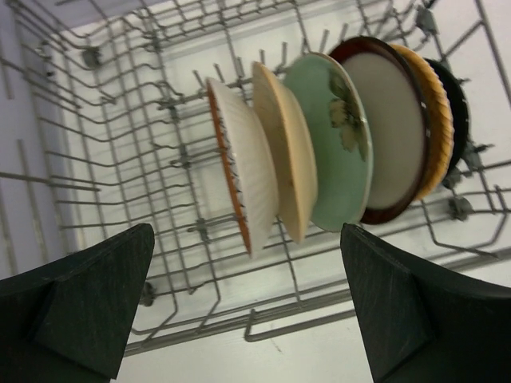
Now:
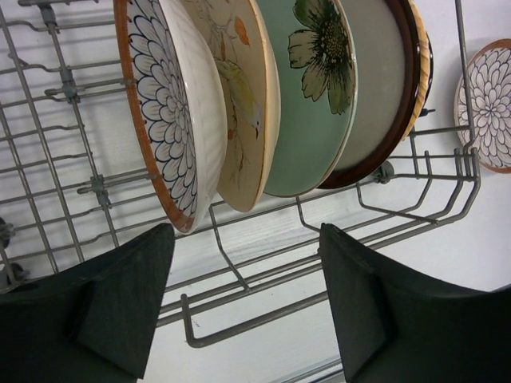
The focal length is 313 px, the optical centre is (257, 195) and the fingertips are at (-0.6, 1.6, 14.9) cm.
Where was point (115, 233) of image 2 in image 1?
[212, 263]
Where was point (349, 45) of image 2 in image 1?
[358, 110]
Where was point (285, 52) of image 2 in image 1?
[326, 116]
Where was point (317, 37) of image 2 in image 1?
[345, 104]
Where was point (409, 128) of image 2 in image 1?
[442, 165]
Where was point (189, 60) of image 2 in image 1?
[238, 137]
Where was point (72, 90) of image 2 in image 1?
[184, 160]
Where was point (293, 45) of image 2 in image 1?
[331, 110]
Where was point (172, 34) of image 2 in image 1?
[225, 121]
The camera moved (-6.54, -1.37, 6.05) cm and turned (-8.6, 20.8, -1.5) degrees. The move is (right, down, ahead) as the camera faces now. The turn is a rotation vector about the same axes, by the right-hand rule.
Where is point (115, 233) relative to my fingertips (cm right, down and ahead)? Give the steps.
Match in image 1: (212, 263)
Lens distortion: small
Without the rotation = (212, 263) rotated by (8.6, -20.8, 1.5) degrees = (85, 217)
Parallax in x = 85 - 115 = -30 px
Pixels from centre = 85 - 257 = -172 px
Depth = (focal length × move right - pixels from centre × move ahead) / parallax = (313 × (-6.54) - (-172) × 6.05) / (-30) = (-2047.02 - (-1040.6)) / (-30) = -1006.42 / (-30) = 33.5 cm
Right of the camera = (x - centre x) × depth / focal length = (115 - 257) × 33.5 / 313 = -15.2 cm
Down from the camera = (y - centre y) × depth / focal length = (233 - 195) × 33.5 / 313 = 4.1 cm
From the fingertips = (right, down, depth) - fingertips = (-15.2, 4.1, 33.5) - (-0.6, 1.6, 14.9) = (-14.6, 2.5, 18.6) cm
Would closing now pinch that exact spot? no
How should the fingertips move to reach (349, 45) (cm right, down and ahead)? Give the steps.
Match in image 1: (358, 110)
Lens distortion: small
Without the rotation = (358, 110) rotated by (8.6, -20.8, 1.5) degrees = (246, 64)
Parallax in x = 246 - 349 = -103 px
Pixels from centre = 246 - 257 = -11 px
Depth = (focal length × move right - pixels from centre × move ahead) / parallax = (313 × (-6.54) - (-11) × 6.05) / (-103) = (-2047.02 - (-66.55)) / (-103) = -1980.47 / (-103) = 19.2 cm
Right of the camera = (x - centre x) × depth / focal length = (349 - 257) × 19.2 / 313 = 5.6 cm
Down from the camera = (y - centre y) × depth / focal length = (45 - 195) × 19.2 / 313 = -9.2 cm
From the fingertips = (right, down, depth) - fingertips = (5.6, -9.2, 19.2) - (-0.6, 1.6, 14.9) = (6.2, -10.8, 4.3) cm
Would closing now pinch that exact spot? no
